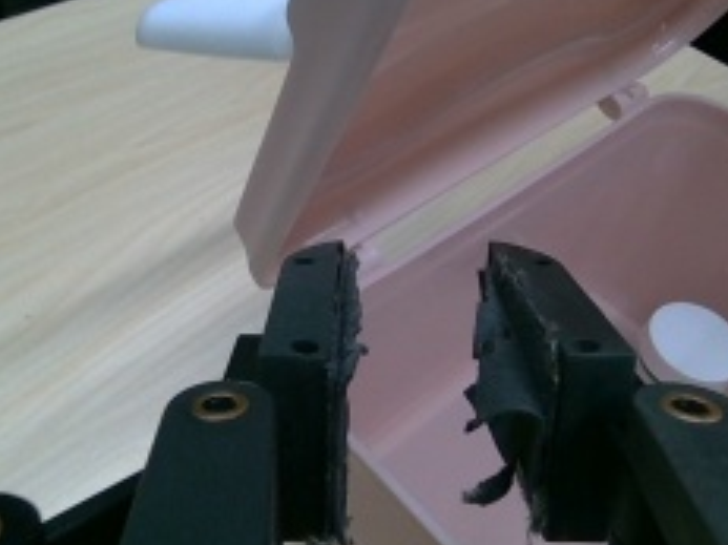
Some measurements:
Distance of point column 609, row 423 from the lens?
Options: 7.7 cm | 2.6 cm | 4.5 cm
7.7 cm
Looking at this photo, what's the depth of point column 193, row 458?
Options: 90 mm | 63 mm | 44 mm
63 mm
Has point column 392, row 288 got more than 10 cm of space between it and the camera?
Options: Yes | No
Yes
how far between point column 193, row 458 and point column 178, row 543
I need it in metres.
0.010 m.
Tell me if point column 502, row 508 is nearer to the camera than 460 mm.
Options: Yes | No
Yes
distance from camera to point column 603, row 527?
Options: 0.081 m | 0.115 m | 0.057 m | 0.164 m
0.081 m
